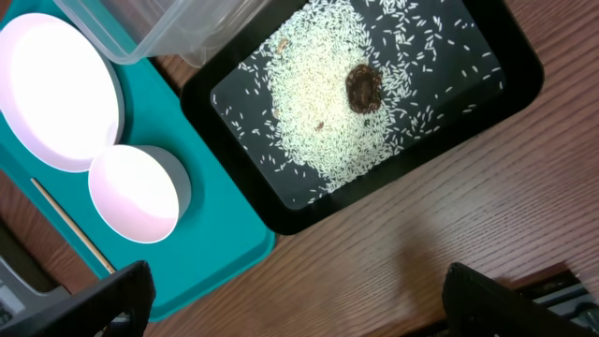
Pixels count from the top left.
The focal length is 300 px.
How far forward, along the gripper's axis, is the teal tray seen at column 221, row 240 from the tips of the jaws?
Looks like 244 millimeters.
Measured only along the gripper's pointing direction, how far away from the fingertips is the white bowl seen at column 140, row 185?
Roughly 267 millimeters ahead of the tips.
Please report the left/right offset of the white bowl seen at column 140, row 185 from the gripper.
My estimate is 200 millimeters left.
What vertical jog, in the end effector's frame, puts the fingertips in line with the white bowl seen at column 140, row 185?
Move the gripper 110 millimeters down.
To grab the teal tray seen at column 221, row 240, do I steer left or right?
I'm going with left.
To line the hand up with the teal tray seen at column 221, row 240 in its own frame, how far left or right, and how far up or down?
Go 99 millimeters left and 177 millimeters down.
